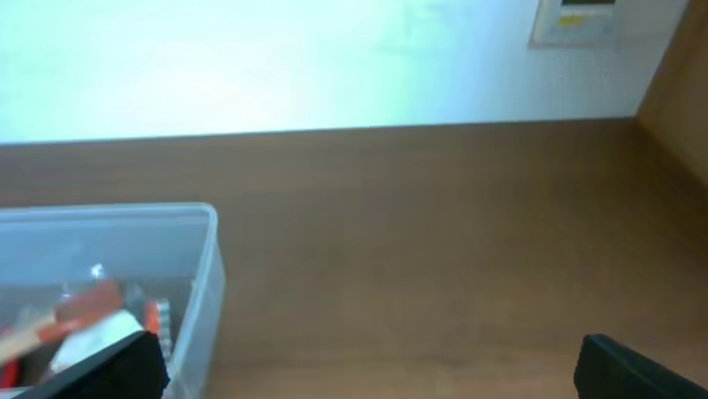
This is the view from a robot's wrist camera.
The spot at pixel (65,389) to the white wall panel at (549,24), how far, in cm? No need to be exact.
about 69 cm

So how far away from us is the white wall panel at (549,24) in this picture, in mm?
about 610 mm

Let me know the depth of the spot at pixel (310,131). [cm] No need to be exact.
about 70 cm

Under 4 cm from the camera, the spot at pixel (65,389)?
no

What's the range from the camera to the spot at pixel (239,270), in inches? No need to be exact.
about 19 in

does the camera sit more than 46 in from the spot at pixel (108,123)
no

